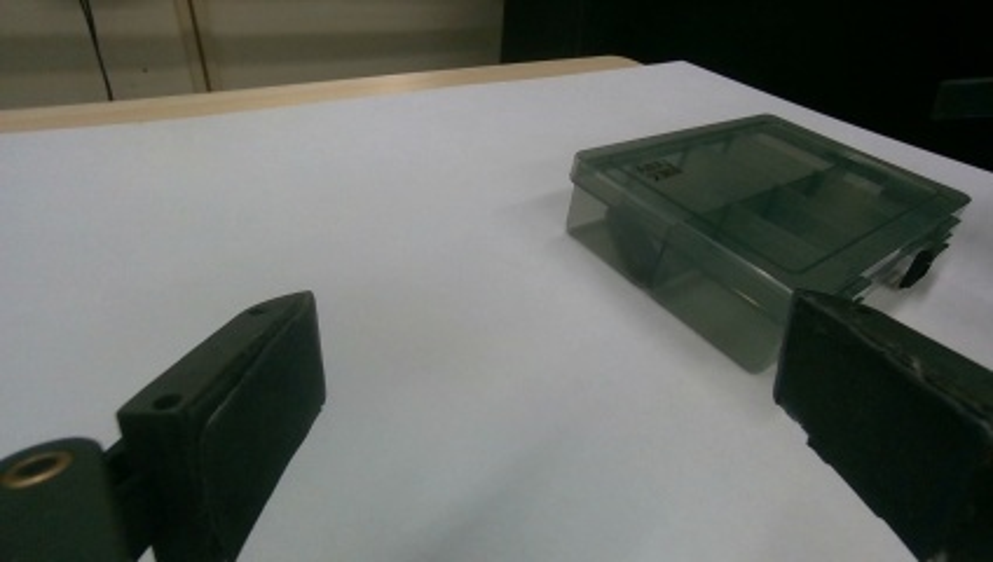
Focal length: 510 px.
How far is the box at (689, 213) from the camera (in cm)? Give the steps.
Actual size ≈ 13.9 cm
Edge pixels: (574, 167), (869, 287)
Size in pixels = √((869 − 574)² + (287 − 167)²) = 318 px
Depth = focal length × actual size / size in pixels = 510 × 13.9 / 318 = 22.3 cm
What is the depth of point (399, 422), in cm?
17.5
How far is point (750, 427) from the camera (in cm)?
19.4
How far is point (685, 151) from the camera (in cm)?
29.5
